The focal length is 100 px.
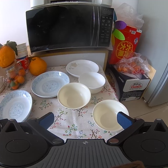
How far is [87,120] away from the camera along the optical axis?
30.1cm

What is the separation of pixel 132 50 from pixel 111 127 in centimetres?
66.8

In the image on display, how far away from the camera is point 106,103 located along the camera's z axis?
1.033 ft

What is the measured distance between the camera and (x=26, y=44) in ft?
1.44

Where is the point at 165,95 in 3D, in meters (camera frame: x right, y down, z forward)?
(0.725, 0.092, 0.622)

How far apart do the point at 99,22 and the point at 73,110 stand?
42.9 centimetres

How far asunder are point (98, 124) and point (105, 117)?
0.157 feet

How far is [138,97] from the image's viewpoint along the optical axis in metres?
0.77

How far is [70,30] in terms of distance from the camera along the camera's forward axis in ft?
1.41

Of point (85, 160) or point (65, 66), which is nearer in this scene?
point (85, 160)

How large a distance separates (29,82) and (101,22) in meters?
0.47

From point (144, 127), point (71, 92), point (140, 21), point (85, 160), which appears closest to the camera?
point (85, 160)

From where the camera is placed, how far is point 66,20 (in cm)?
39.2

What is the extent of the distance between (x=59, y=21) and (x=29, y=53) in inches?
11.08

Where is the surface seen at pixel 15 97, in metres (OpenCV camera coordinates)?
(-0.308, 0.055, 0.351)

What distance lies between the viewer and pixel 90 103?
1.178 feet

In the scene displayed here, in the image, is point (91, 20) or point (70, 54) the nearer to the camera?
point (91, 20)

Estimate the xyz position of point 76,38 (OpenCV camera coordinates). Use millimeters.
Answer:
(-39, -236, 461)

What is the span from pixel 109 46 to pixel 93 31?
0.418ft

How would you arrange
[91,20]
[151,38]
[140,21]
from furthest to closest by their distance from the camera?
[151,38] → [140,21] → [91,20]

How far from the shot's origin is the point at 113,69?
2.438 feet

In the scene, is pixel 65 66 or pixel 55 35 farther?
pixel 65 66

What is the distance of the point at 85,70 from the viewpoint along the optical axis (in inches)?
20.93
